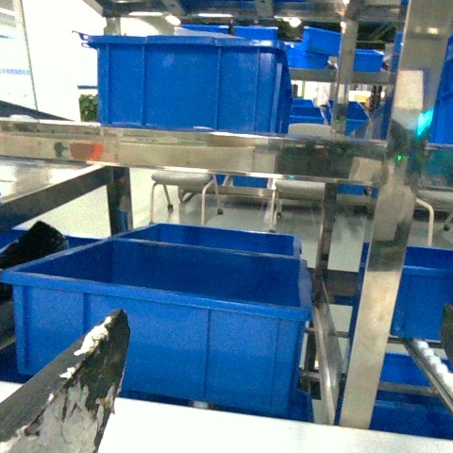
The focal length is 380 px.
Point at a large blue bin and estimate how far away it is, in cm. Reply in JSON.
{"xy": [219, 316], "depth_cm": 53.9}
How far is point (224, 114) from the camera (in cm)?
67.1
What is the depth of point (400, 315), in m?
0.87
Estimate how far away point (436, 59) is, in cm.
33.2
